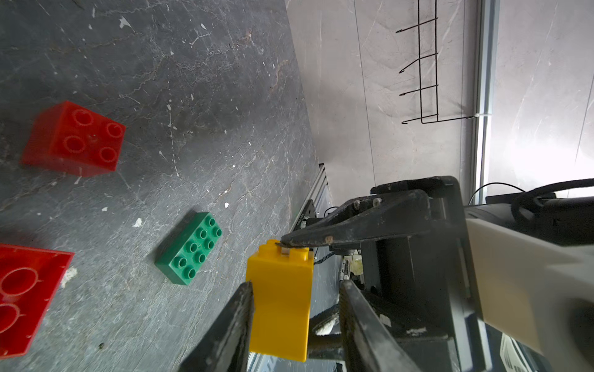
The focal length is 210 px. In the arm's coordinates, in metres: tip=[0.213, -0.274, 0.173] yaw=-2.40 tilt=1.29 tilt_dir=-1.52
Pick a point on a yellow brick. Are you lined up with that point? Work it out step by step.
Yellow brick: at (279, 274)
Where the gripper would land if it went straight down: (276, 294)
Gap right in the image ≈ -0.003 m
Gap up in the image ≈ 0.008 m
Image right, in the arm's axes = (cos(yaw), sin(yaw)) = (cos(-2.40), sin(-2.40)) = (-0.737, -0.675)
Image up, in the arm's axes = (-sin(yaw), cos(yaw)) = (0.675, -0.737)
Move = gap right × image right + gap up × image up = -0.003 × (-0.737, -0.675) + 0.008 × (0.675, -0.737) = (0.008, -0.004) m
Target = tip + move = (0.213, -0.274) + (0.008, -0.004) = (0.221, -0.278) m
Distance to move = √(0.008² + (-0.004)²) = 0.009 m
Lined up (within 0.02 m)? 0.009 < 0.02, so yes
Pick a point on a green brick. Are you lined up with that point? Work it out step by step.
Green brick: at (180, 262)
Where the gripper would land if it went straight down: (276, 294)
Gap right in the image ≈ 0.049 m (measured parallel to the ground, though from here the point appears left of the landing spot)
Gap up in the image ≈ 0.013 m
Image right, in the arm's axes = (cos(yaw), sin(yaw)) = (cos(-2.40), sin(-2.40)) = (-0.737, -0.675)
Image up, in the arm's axes = (-sin(yaw), cos(yaw)) = (0.675, -0.737)
Move = gap right × image right + gap up × image up = 0.049 × (-0.737, -0.675) + 0.013 × (0.675, -0.737) = (-0.027, -0.043) m
Target = tip + move = (0.213, -0.274) + (-0.027, -0.043) = (0.186, -0.317) m
Distance to move = √((-0.027)² + (-0.043)²) = 0.051 m
Lined up (within 0.02 m)? 0.051 ≥ 0.02, so no
